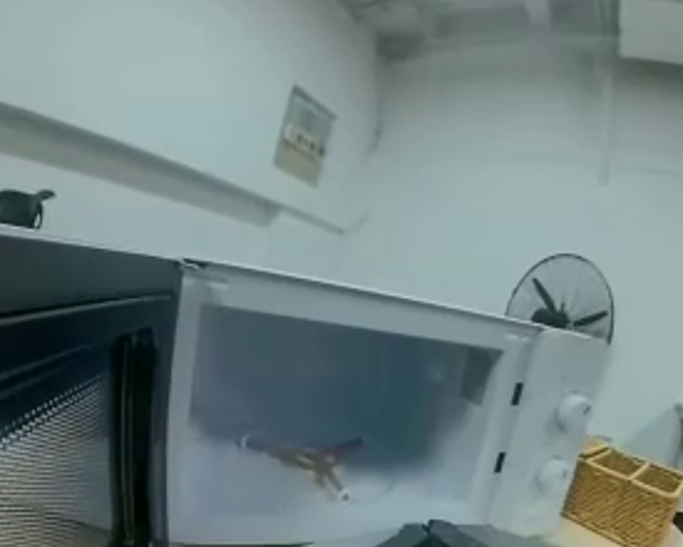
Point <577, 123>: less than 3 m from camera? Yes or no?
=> yes
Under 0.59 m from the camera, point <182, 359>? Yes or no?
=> yes
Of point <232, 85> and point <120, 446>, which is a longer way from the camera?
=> point <232, 85>
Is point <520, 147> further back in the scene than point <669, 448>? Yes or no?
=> yes
